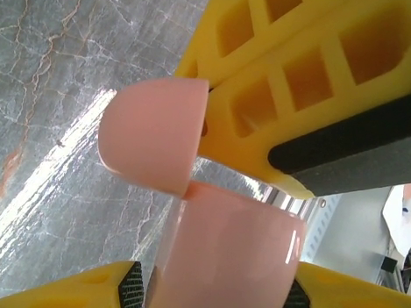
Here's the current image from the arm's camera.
Q1. If I'm looking through this camera, how far away is the pink case seen at (227,271)? In inches, please.
A1. 2.5

Q2. Which is closer to the camera if you compare the surface at (314,72) and the surface at (349,273)?
A2. surface at (314,72)

Q3. How much distance lies between the pink case seen at (227,271) and the surface at (107,268), point to point? In inches, please.
A3. 1.4

Q4. Is the distance from the camera to the surface at (0,181) greater than the distance to the surface at (253,295)? Answer yes or no.
A4. Yes.

Q5. Quick one: the surface at (145,225) or the surface at (107,268), which is farther out from the camera?
A5. surface at (145,225)

Q6. Depth estimate for the surface at (368,183), please. In inches, please.
A6. 3.0

Q7. For the log: distance between the surface at (0,181) and the surface at (368,183)? In inches, please.
A7. 5.5

